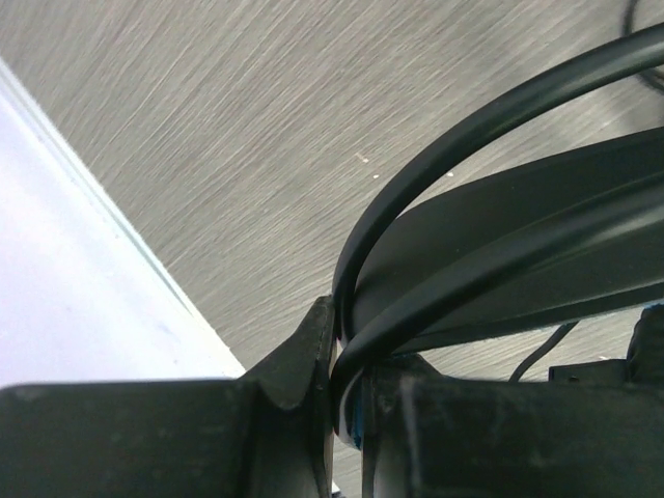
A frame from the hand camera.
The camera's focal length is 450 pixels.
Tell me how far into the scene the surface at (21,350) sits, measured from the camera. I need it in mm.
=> 415mm
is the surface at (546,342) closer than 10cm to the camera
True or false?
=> False
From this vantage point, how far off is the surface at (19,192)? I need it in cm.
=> 48.2cm
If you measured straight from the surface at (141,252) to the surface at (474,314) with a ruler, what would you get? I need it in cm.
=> 51.6cm
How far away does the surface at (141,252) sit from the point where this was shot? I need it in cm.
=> 53.4cm
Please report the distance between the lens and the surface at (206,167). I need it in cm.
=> 39.8cm
